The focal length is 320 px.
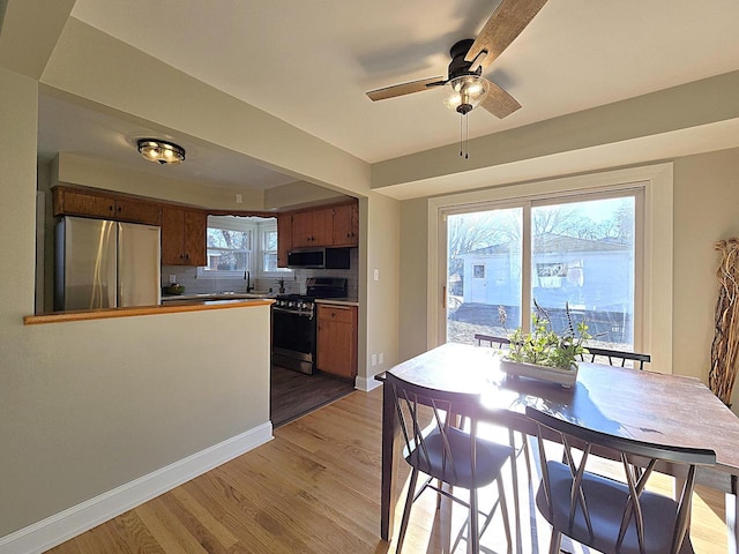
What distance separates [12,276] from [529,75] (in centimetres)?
292

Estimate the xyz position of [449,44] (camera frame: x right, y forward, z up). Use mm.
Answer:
(428, 1708, 1240)

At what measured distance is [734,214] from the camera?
231 centimetres

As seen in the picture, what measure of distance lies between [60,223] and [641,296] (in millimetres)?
5632

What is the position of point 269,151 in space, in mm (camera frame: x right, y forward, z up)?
(-768, 2463, 963)

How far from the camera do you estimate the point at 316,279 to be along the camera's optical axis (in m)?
4.71

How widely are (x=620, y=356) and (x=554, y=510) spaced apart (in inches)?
49.3

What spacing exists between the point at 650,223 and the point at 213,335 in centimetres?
347

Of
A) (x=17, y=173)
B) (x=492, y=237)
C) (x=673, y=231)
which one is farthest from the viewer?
(x=492, y=237)

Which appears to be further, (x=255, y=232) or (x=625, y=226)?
(x=255, y=232)

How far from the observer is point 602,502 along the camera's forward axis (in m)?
1.16

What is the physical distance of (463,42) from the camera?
1.67 m

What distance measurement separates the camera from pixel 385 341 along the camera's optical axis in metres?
3.85

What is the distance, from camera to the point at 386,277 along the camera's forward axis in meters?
3.85

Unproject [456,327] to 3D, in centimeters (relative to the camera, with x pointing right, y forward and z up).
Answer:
(101, 370, -58)

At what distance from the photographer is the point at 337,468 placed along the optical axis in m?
2.16

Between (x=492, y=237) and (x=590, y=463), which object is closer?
(x=590, y=463)

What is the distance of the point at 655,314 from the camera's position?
8.46ft

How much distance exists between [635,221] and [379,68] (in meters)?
2.45

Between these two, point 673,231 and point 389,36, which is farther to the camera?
point 673,231

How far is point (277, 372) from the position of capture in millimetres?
4172

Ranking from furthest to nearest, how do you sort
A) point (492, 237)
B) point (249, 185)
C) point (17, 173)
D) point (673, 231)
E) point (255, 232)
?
point (255, 232)
point (249, 185)
point (492, 237)
point (673, 231)
point (17, 173)

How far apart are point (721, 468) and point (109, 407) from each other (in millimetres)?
2549
